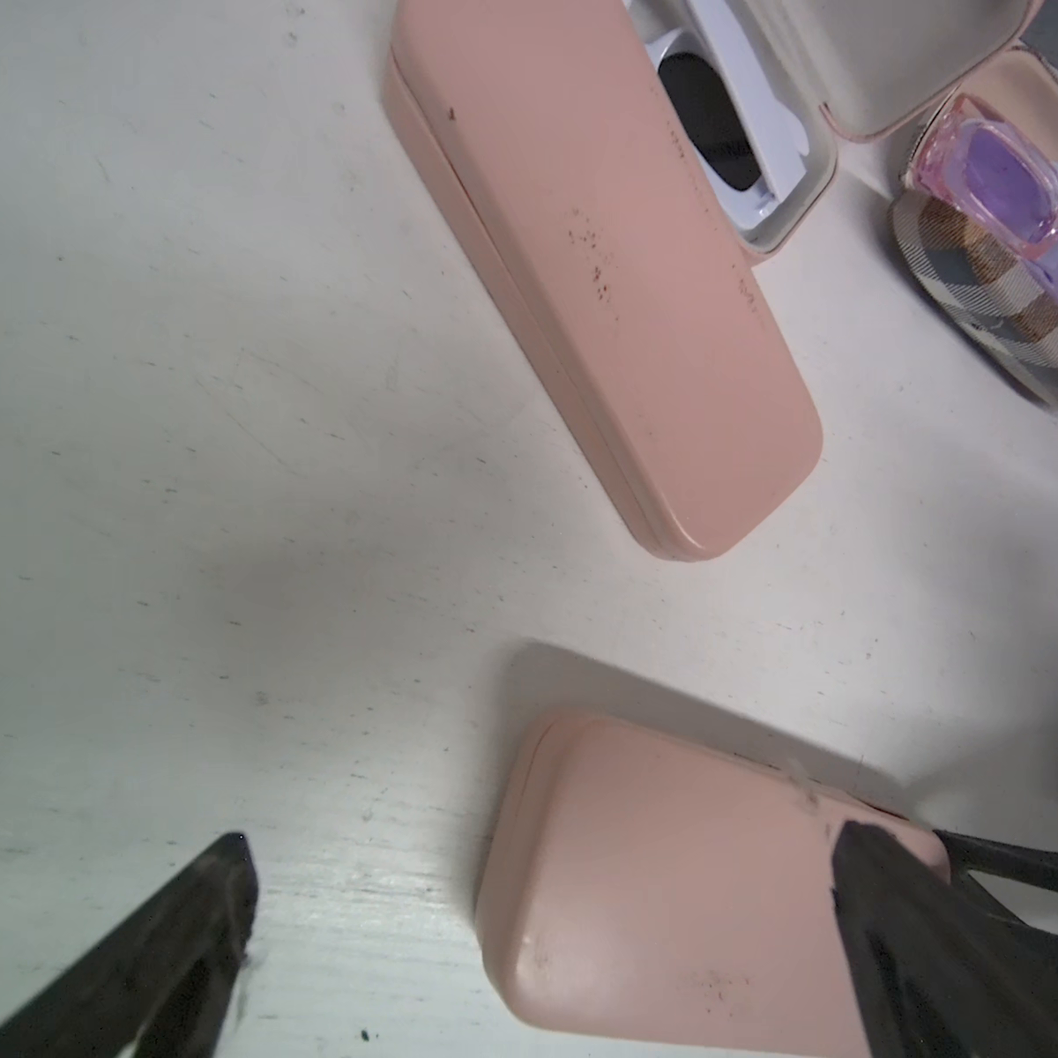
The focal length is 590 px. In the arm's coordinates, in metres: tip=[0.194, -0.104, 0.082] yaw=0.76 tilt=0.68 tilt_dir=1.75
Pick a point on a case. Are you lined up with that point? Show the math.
Case: pixel (670, 881)
Going straight down, the gripper lands at: (442, 739)
Error right in the image ≈ 0.055 m
Error up in the image ≈ -0.035 m
Image right, in the arm's axes = (cos(yaw), sin(yaw)) = (cos(0.76), sin(0.76)) = (0.725, 0.689)
Image up, in the arm's axes = (-sin(yaw), cos(yaw)) = (-0.689, 0.725)
Move = error right × image right + error up × image up = 0.055 × (0.725, 0.689) + (-0.035) × (-0.689, 0.725) = (0.064, 0.013) m
New position = tip + move = (0.194, -0.104) + (0.064, 0.013) = (0.258, -0.091) m
Distance to move = √(0.064² + 0.013²) = 0.065 m
Lined up (within 0.02 m)? 0.065 ≥ 0.02, so no
